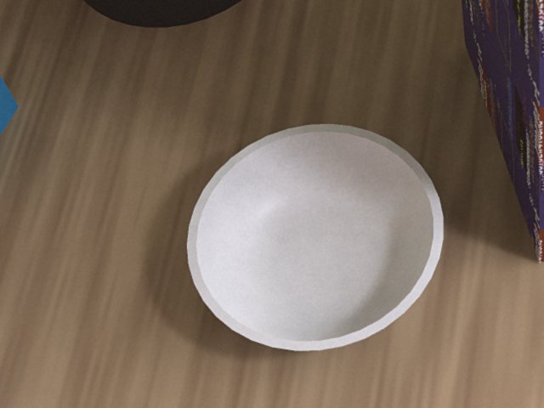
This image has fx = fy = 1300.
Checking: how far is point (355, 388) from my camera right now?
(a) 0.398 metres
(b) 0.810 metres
a
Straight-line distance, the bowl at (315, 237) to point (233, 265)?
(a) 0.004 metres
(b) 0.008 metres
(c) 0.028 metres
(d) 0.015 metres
c
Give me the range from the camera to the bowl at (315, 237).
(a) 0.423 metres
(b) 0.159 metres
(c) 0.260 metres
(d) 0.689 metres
a
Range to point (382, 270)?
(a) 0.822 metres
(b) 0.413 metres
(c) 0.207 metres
b
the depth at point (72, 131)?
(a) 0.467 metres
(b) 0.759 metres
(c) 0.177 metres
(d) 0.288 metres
a
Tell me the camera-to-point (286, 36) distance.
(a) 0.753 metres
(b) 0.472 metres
b
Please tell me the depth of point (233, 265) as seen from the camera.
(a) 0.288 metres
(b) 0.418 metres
b
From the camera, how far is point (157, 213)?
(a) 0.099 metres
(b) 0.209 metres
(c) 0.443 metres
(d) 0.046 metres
c
